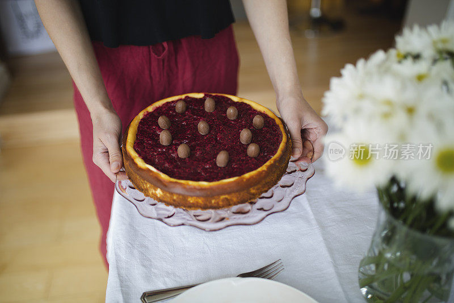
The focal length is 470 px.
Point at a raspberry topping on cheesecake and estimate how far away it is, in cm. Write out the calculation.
Pixel: (206, 142)
Endpoints: (136, 138), (281, 137)
Span in pixels = √((281 − 136)² + (138 − 137)²) = 145 px
Physical span ≈ 25.9 cm
Depth = focal length × physical span / span in pixels = 470 × 25.9 / 145 = 84.0 cm
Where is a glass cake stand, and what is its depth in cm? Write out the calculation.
Pixel: (222, 215)
Endpoints: (139, 211), (304, 191)
Span in pixels = √((304 − 139)² + (211 − 191)²) = 166 px
Physical span ≈ 26.4 cm
Depth = focal length × physical span / span in pixels = 470 × 26.4 / 166 = 74.7 cm
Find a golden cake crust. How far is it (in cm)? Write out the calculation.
Pixel: (204, 188)
Endpoints: (125, 170), (284, 170)
Span in pixels = 284 − 125 = 159 px
Physical span ≈ 25.3 cm
Depth = focal length × physical span / span in pixels = 470 × 25.3 / 159 = 74.8 cm
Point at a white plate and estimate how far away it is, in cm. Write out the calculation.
Pixel: (243, 291)
Endpoints: (171, 301), (315, 301)
Span in pixels = 315 − 171 = 144 px
Physical span ≈ 19.0 cm
Depth = focal length × physical span / span in pixels = 470 × 19.0 / 144 = 62.0 cm
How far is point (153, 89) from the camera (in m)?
1.027
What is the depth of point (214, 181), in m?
0.752
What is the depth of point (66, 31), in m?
0.878
